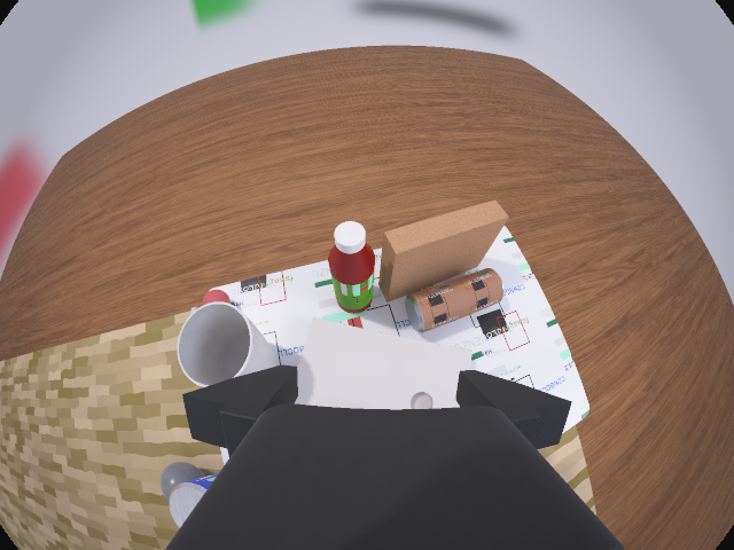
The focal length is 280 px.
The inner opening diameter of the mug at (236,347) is 3.4 in.
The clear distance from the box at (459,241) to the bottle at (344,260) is 0.5 in.
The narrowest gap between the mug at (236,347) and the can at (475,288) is 7.1 in.
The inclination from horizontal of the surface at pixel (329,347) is 0°.
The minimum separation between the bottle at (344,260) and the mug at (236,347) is 4.0 in.
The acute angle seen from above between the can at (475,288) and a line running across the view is 19°.
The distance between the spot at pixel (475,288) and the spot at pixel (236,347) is 13.0 in.
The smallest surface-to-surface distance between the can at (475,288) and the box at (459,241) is 0.4 in.
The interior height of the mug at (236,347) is 4.0 in.
